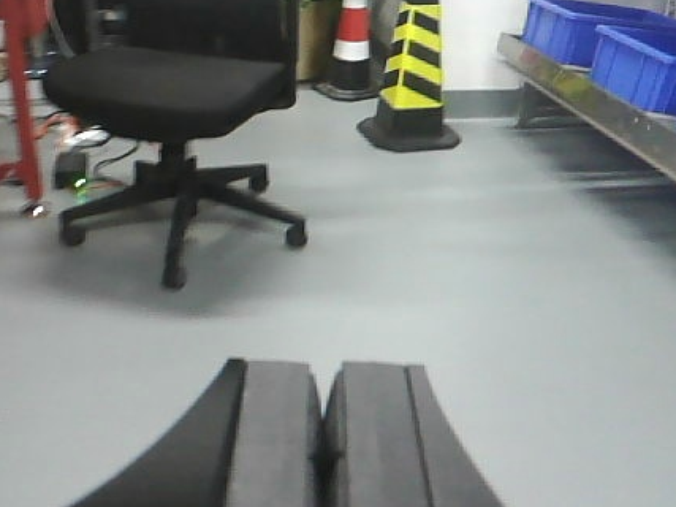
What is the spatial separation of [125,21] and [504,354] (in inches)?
51.48

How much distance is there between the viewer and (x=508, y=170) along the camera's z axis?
2.545 meters

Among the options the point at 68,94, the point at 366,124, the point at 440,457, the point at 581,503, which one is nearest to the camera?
the point at 440,457

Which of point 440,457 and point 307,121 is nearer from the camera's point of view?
point 440,457

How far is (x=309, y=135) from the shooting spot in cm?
274.1

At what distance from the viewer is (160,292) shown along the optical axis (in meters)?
1.799

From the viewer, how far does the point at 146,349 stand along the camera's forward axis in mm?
1606

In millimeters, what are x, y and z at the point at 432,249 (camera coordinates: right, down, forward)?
(248, -11, 2053)

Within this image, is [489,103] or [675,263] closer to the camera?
[675,263]

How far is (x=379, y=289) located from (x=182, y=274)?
1.532 ft

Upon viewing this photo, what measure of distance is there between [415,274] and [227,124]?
60.1 cm

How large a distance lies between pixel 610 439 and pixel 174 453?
149.0 centimetres

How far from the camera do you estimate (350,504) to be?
0.297 ft

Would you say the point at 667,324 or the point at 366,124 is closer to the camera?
the point at 667,324

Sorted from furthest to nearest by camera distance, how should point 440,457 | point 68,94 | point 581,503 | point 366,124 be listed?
point 366,124
point 68,94
point 581,503
point 440,457

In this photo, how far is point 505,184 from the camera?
2442mm

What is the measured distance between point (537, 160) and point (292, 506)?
104.00 inches

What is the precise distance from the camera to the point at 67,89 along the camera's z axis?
5.584 feet

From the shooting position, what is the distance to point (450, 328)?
5.706ft

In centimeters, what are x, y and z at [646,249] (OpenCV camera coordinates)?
(81.8, -1.1, 211.9)

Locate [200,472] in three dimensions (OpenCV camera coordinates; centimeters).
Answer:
(-1.6, 2.6, 9.2)

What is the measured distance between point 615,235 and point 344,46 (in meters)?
1.325

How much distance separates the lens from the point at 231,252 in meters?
1.977
